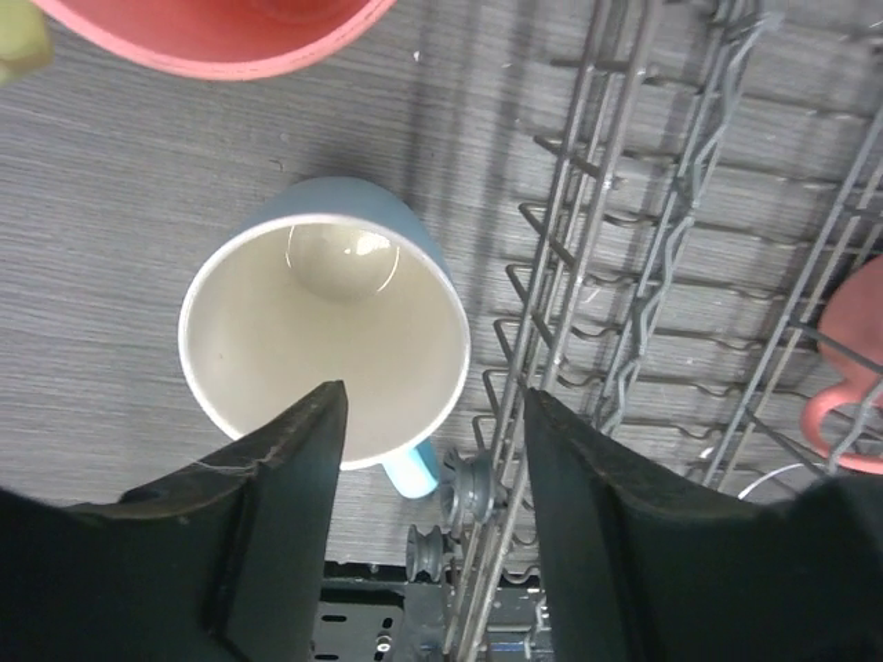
<question>Which side of the pink mug located at (850, 323), left or right from the camera's view, is nearer to the light blue ceramic mug located at (333, 288) for a hand to reach in?</question>
<answer>Left.</answer>
<question>If I put my fingers on the right side of the pink mug located at (850, 323), from the camera's view, are they between the pink mug located at (850, 323) and the light blue ceramic mug located at (333, 288)?</question>
<answer>No.</answer>
